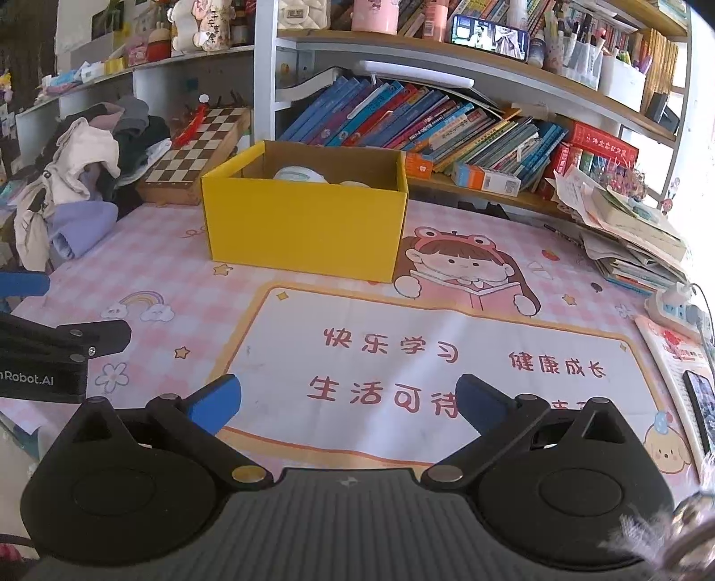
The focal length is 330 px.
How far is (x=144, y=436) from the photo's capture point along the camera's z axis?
0.07m

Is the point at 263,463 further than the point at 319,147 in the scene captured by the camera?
No

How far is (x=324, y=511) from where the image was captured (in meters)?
0.05

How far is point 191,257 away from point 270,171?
21.4cm

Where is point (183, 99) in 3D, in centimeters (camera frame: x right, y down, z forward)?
(-51.2, -62.3, 82.2)

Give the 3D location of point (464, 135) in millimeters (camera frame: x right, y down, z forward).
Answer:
(253, -348, 622)

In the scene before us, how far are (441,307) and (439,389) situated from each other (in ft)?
0.40

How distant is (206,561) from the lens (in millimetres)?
34

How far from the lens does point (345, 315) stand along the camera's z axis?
35.2 cm

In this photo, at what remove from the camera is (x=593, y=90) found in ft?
1.37

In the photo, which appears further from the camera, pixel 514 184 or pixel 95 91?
pixel 95 91

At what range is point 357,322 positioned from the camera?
13.57 inches

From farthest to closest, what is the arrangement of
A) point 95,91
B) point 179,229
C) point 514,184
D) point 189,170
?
point 95,91 > point 514,184 > point 189,170 > point 179,229

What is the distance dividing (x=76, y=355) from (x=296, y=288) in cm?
28.5

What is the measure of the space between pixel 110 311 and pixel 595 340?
605mm

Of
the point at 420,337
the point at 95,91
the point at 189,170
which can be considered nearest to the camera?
the point at 420,337

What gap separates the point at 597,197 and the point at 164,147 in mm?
881

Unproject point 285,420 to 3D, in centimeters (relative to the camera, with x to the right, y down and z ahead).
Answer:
(-4.8, 9.6, 24.8)

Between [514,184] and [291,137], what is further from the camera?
[291,137]

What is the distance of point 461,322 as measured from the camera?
35.7cm

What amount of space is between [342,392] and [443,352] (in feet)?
0.36

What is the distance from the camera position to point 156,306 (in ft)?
1.11

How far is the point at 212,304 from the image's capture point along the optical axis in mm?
350
